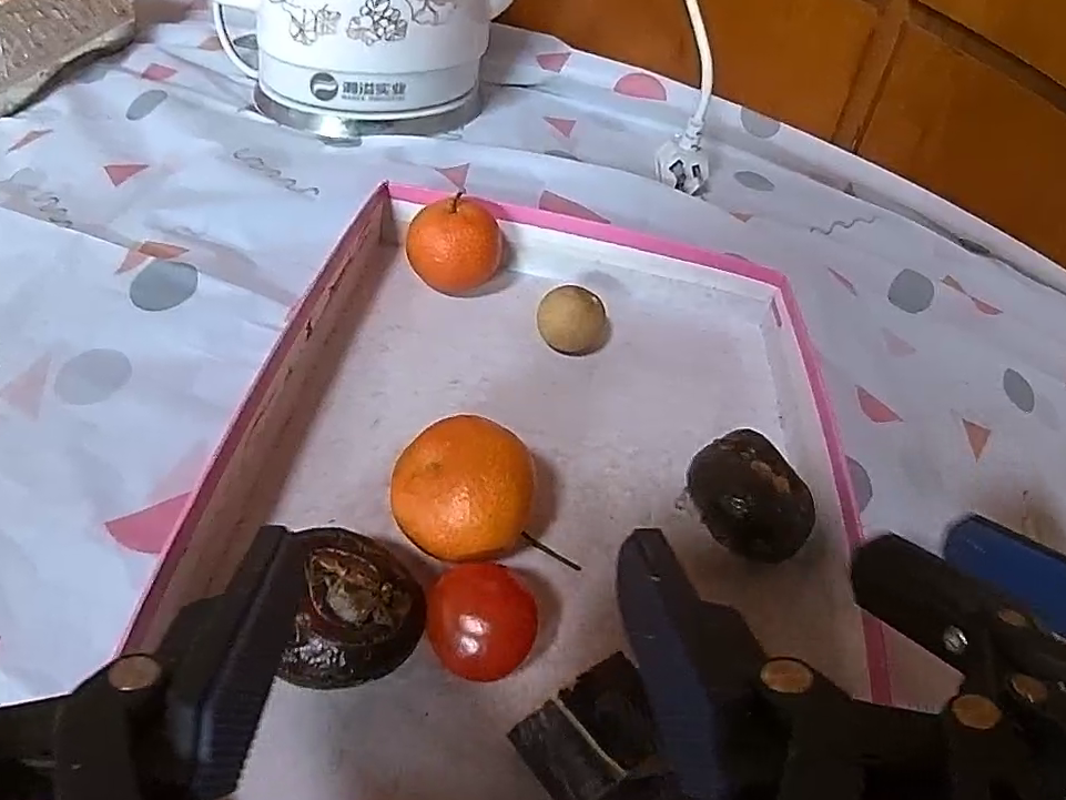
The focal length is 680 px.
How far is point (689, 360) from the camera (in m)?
0.27
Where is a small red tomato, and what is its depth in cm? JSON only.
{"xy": [483, 620], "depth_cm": 15.4}
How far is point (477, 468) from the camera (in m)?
0.17
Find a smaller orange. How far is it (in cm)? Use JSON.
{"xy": [453, 246], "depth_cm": 26.1}
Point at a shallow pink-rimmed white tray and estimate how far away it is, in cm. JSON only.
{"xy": [286, 385], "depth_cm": 21.5}
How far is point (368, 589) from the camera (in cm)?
15.5
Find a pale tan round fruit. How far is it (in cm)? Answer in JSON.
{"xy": [571, 321], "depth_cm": 25.0}
